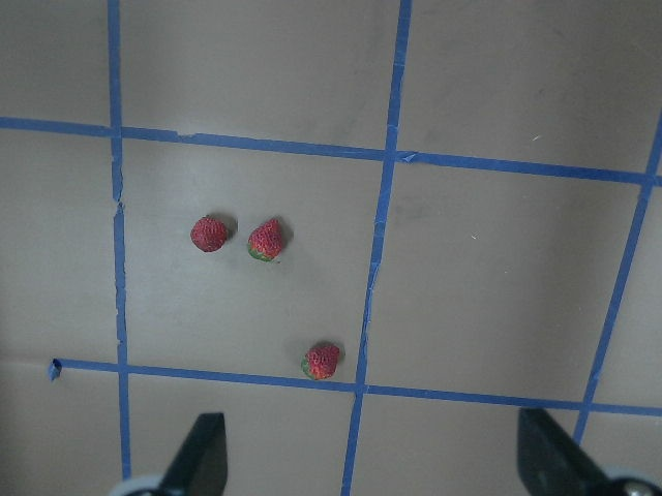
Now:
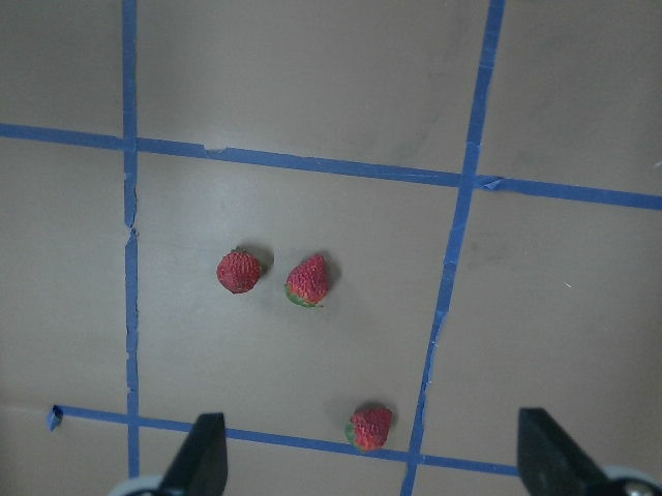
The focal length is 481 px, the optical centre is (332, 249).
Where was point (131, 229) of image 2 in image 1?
[118, 203]
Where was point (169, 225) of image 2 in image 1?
[150, 198]
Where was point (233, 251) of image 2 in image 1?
[203, 217]
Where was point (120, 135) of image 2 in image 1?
[108, 125]
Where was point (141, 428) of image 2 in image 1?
[130, 375]
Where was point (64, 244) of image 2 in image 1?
[61, 217]
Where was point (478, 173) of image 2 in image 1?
[397, 149]
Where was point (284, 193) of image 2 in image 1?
[244, 169]
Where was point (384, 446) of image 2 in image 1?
[334, 378]
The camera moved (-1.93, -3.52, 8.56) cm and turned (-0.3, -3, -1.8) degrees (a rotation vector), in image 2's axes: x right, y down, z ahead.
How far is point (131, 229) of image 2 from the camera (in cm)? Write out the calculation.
In image 1: (118, 203)
Lens distortion: small
Without the rotation = (118, 203) rotated by (0.3, 3, 1.8) degrees = (149, 195)
Parallax in y = 195 − 229 = -34 px
Pixels from centre = 195 − 249 = -54 px
Depth = (focal length × move down − pixels from centre × move ahead) / parallax = (481 × (-3.52) − (-54) × 8.56) / (-34) = (-1693.12 − (-462.24)) / (-34) = -1230.88 / (-34) = 36.2 cm
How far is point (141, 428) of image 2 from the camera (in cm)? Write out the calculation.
In image 1: (130, 375)
Lens distortion: small
Without the rotation = (130, 375) rotated by (0.3, 3, 1.8) degrees = (156, 364)
Parallax in y = 364 − 428 = -64 px
Pixels from centre = 364 − 249 = 115 px
Depth = (focal length × move down − pixels from centre × move ahead) / parallax = (481 × (-3.52) − 115 × 8.56) / (-64) = (-1693.12 − 984.4) / (-64) = -2677.52 / (-64) = 41.8 cm
